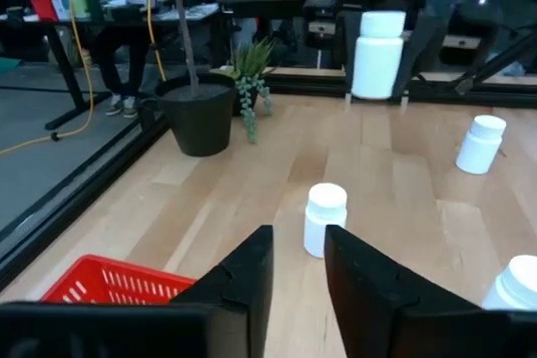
In order to be centred horizontally, the basket near <102, 280> would have to be shifted to the right.
Moving the basket near <102, 280> over to the dark pot near <198, 115> requires a horizontal shift in the frame to the right.
Compared with the bottle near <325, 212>, the jaws are further to the left in the image.
toward the basket near <102, 280>, the camera-relative depth direction for the dark pot near <198, 115>: closer
